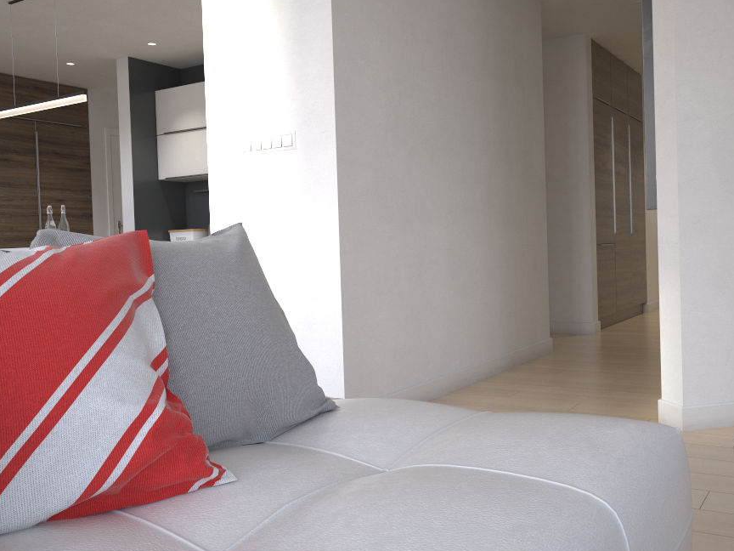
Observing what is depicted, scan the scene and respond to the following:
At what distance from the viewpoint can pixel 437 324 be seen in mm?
3934

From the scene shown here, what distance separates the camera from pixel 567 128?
6.27 metres

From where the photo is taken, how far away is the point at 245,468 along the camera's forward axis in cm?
123

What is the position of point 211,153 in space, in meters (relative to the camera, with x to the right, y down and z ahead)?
(-0.73, -0.58, 3.59)

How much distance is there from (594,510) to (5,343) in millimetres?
845

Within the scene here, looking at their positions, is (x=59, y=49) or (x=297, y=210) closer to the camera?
(x=297, y=210)

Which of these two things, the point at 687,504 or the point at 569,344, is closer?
the point at 687,504

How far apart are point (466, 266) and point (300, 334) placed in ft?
4.18

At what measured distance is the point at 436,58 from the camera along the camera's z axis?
395 cm

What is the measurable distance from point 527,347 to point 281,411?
3.69 m

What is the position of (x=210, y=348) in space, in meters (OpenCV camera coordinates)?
(-0.28, 0.13, 1.35)

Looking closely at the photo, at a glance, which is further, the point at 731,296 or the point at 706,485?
the point at 731,296

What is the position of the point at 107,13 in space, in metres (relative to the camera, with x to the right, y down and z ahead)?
(-1.83, -1.85, 5.36)

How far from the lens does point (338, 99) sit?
321 cm

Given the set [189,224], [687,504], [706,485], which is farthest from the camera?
[189,224]

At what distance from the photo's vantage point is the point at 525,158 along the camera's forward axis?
4997 millimetres

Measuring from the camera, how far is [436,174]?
155 inches

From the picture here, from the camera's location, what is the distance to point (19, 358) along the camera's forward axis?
1.02 meters

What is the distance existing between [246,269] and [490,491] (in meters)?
0.70

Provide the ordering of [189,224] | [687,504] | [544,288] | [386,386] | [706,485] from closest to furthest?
[687,504]
[706,485]
[386,386]
[544,288]
[189,224]

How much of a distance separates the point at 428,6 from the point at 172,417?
3.25m

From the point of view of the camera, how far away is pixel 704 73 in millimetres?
3021

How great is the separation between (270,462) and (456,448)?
326mm
